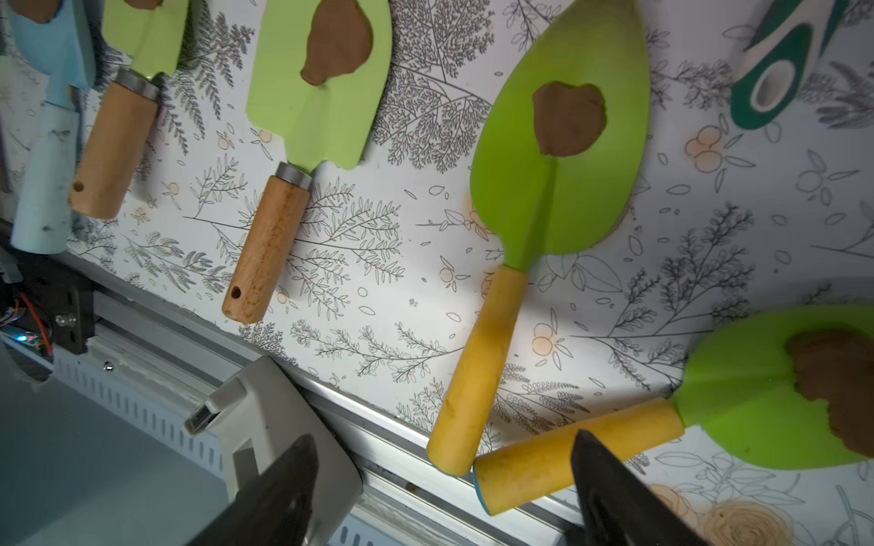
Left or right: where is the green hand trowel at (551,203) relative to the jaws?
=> Right
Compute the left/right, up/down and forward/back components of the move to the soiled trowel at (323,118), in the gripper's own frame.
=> Left by 66 mm, up by 85 mm, forward by 121 mm
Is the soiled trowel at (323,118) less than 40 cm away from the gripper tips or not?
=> Yes
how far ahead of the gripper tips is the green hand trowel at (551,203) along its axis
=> About 83 mm
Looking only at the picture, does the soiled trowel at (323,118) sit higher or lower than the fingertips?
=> Higher
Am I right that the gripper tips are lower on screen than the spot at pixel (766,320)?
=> Yes
